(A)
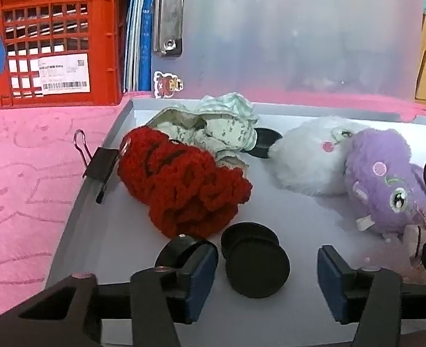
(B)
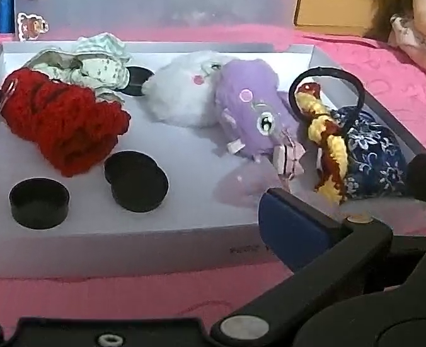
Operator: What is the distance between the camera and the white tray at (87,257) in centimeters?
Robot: 21.5
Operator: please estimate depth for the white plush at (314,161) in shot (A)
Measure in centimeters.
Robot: 23.6
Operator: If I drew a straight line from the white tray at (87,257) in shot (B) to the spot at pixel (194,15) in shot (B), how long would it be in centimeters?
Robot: 34.7
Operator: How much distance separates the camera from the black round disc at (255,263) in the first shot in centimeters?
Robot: 18.4
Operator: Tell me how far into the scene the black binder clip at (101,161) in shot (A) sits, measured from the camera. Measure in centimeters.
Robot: 21.9
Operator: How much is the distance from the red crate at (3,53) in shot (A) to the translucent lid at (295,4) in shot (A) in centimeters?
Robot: 32.7
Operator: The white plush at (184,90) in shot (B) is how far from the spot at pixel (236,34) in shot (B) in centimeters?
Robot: 19.7
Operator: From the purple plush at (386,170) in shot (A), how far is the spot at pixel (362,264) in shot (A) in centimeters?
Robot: 5.9
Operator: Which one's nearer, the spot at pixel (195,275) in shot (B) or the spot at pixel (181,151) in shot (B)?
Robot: spot at pixel (195,275) in shot (B)
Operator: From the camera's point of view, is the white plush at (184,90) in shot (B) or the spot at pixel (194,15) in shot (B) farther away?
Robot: spot at pixel (194,15) in shot (B)
